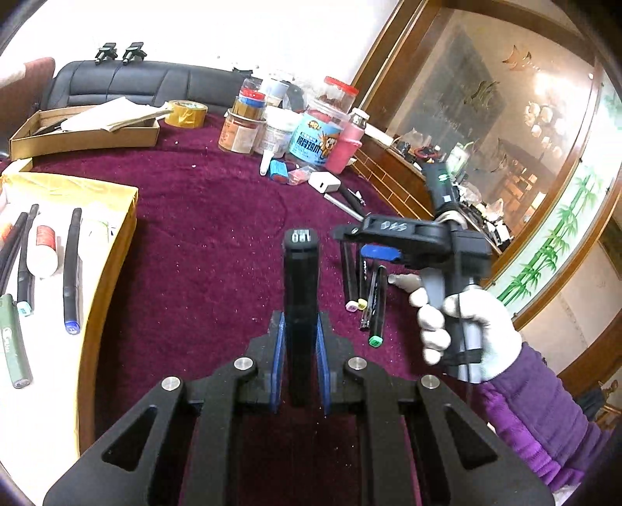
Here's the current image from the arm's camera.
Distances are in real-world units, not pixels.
### how far is it point (299,310) to point (383,354)
Roughly 187 millimetres.

### What is the distance between the camera and point (353,232)?
Somewhere near 246 millimetres.

### I want to know how far point (383,354) is from the camera.
238 millimetres.

### Can you tell if point (316,445) is closer to the camera than point (307,60)? True or false?
true

### What's the depth to point (297,441)?
Roughly 138 millimetres.

### What depth does the camera see point (299,310) at?
Maybe 100 millimetres.

### How far is point (372,89) from me, looking through this camera?
Depth: 1242 millimetres.

### How far would I have to move to get from point (297,441) to point (372,89) in a straight line?
It's about 1716 millimetres.

